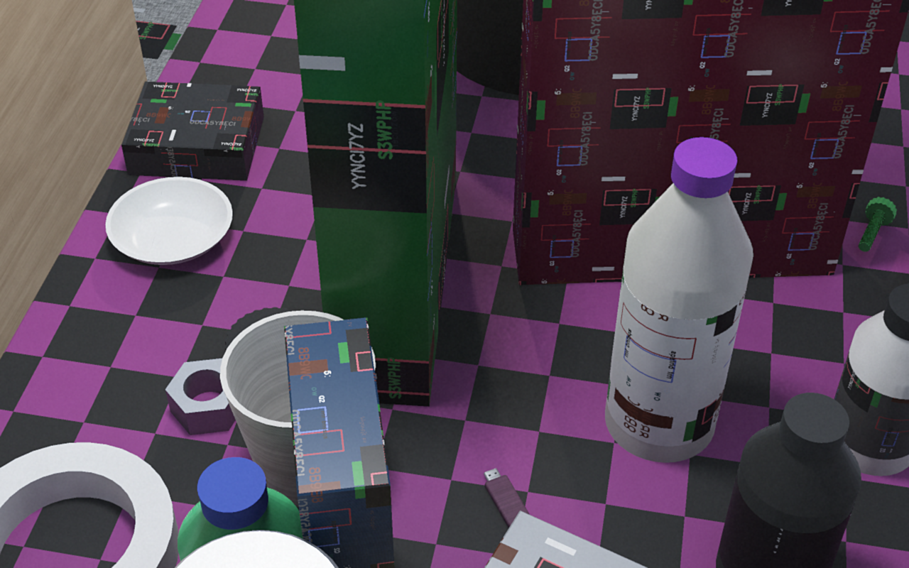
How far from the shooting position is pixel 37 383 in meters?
0.820

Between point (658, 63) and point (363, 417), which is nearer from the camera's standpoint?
point (363, 417)

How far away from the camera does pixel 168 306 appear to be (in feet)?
2.837

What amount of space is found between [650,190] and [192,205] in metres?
0.308

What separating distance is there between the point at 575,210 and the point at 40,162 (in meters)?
0.727

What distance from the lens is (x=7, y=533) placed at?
0.741m

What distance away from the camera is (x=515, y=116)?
3.280 feet

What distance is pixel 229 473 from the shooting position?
0.611 metres

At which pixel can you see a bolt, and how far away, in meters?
[877,218], 0.905 meters

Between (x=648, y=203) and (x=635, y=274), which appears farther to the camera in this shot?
(x=648, y=203)

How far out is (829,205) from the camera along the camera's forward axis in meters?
0.842

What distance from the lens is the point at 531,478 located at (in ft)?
2.532

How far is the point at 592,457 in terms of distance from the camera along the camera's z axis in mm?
783

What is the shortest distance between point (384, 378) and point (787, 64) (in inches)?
11.31

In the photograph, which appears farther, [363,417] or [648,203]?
[648,203]

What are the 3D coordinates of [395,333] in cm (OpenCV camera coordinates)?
(-3.3, 2.7, 76.4)

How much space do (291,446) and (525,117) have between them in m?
0.236

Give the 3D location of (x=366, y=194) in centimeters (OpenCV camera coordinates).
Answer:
(-4.4, -4.5, 69.2)

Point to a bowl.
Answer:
[169,220]
